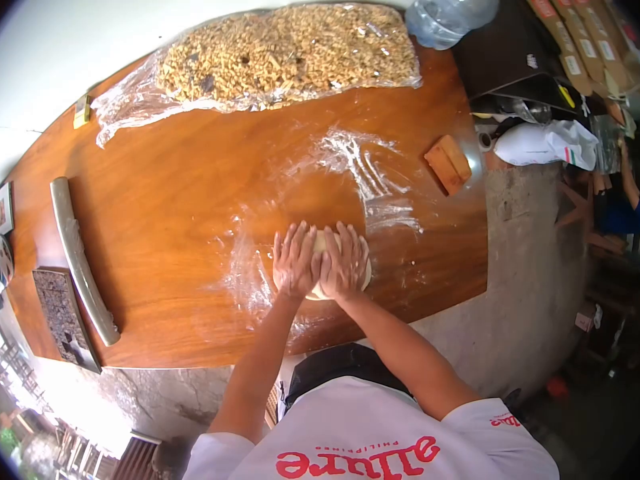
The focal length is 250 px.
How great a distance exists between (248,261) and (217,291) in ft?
0.375

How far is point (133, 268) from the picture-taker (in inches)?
20.45

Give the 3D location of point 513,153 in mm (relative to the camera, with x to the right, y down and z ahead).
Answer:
(1308, -577, 1201)

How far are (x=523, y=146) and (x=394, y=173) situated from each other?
1.331m

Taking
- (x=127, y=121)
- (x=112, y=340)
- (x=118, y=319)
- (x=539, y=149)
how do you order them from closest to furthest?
1. (x=127, y=121)
2. (x=112, y=340)
3. (x=118, y=319)
4. (x=539, y=149)

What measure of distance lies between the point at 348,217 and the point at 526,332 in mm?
2560

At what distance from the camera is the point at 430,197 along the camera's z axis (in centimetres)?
57.3

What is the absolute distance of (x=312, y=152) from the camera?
1.693 ft

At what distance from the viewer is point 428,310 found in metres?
0.654

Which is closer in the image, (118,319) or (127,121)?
(127,121)

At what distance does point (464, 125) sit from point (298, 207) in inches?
20.10

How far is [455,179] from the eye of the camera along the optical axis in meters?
0.552

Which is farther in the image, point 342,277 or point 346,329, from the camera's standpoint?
point 346,329

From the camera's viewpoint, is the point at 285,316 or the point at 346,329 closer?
the point at 285,316

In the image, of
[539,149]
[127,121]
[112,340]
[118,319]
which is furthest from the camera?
[539,149]

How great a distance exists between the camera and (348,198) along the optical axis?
54.7 centimetres

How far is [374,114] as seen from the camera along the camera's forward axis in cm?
51.7

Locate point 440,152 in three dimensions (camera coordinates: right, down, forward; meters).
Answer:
(0.301, -0.218, 0.535)

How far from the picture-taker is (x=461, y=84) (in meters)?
0.518

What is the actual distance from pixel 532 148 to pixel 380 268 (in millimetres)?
1401

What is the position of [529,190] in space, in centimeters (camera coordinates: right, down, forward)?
(176.3, -41.2, 148.3)

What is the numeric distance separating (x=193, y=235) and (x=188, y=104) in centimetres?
31.1

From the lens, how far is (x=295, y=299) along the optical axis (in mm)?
506
